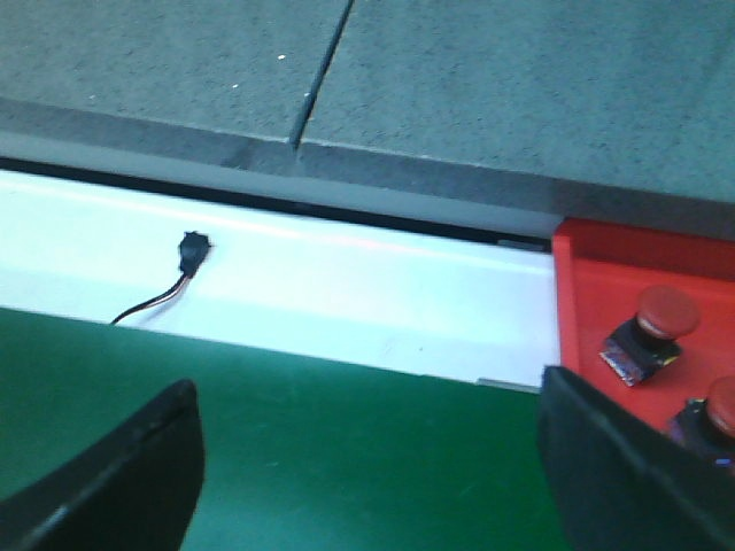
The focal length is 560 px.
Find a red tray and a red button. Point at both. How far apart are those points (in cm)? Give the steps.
Red tray: pixel (609, 263), depth ≈ 48.0 cm
Red button: pixel (667, 310), depth ≈ 36.7 cm
Gap across the image ≈ 3.2 cm
Depth gap = 48.0 - 36.7 = 11.3 cm
Total distance = √(gap across the image² + depth gap²) = √(3.2² + 11.3²) = 11.7 cm
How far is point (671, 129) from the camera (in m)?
0.46
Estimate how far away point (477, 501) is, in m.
0.29
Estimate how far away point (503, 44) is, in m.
0.53
